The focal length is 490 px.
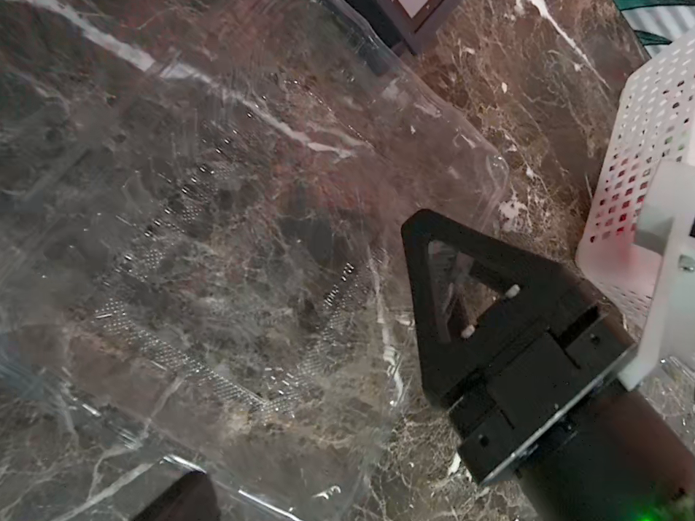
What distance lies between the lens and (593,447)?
145 millimetres

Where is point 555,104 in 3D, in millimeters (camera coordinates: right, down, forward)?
(163, -115, 353)

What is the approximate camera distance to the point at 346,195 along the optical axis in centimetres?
26.8

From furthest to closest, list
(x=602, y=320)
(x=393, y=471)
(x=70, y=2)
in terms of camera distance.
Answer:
(x=393, y=471) > (x=70, y=2) > (x=602, y=320)

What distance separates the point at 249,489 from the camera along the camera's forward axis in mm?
242

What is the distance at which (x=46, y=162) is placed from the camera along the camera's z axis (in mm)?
213

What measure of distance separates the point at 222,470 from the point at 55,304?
0.303ft

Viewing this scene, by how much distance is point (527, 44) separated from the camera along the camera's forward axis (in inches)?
13.45

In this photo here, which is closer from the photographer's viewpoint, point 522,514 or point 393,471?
point 393,471

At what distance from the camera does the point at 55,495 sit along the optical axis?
0.21 meters

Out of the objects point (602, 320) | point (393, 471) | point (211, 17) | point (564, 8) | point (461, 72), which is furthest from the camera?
point (564, 8)

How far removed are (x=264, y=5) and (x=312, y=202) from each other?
0.10 meters

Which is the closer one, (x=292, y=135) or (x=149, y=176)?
(x=149, y=176)

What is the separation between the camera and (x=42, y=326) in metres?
0.21

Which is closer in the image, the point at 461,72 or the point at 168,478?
the point at 168,478

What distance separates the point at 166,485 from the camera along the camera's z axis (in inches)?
8.97

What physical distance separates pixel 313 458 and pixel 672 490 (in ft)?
0.55

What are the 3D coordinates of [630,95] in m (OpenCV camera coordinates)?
(0.246, -0.134, 0.377)

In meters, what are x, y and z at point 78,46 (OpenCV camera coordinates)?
(-0.104, -0.081, 0.217)

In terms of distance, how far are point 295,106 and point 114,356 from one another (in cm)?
13.1

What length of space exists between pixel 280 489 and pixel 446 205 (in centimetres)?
16.7

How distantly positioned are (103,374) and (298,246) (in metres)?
0.09

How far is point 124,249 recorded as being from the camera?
223 millimetres
